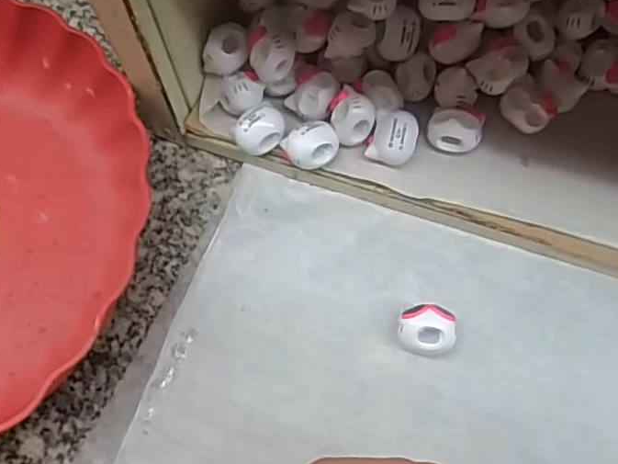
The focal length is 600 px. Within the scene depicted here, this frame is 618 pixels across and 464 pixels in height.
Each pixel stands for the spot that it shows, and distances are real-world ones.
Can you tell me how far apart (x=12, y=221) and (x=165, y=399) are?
12.7cm

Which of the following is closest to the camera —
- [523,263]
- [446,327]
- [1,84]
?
[446,327]

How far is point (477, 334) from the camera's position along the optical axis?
275mm

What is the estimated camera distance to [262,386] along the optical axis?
27.1 centimetres

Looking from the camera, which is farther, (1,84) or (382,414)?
(1,84)

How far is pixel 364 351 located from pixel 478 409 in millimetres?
56

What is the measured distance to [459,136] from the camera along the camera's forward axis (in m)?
0.282

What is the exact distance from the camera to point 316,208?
30.3 centimetres

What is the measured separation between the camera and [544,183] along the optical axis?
0.949 feet

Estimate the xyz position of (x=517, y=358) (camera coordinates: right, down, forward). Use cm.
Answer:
(9.5, 5.8, 27.0)

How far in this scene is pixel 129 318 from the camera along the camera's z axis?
11.34 inches

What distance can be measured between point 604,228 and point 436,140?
88 mm

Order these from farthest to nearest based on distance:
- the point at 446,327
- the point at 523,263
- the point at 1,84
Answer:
the point at 1,84 > the point at 523,263 > the point at 446,327

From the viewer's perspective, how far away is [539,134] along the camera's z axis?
29.9cm

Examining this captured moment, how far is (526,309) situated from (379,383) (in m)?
0.077

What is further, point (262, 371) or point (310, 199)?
point (310, 199)

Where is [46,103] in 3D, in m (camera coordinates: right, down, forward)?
(-0.146, -0.072, 0.332)

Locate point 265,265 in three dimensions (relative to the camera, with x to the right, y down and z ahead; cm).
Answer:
(-2.1, 1.6, 28.8)

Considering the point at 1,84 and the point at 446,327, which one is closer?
the point at 446,327

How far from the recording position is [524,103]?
0.938ft

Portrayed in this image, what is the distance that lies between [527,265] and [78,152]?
23.8cm

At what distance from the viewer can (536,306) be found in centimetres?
27.8

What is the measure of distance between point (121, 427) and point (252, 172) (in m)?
0.138
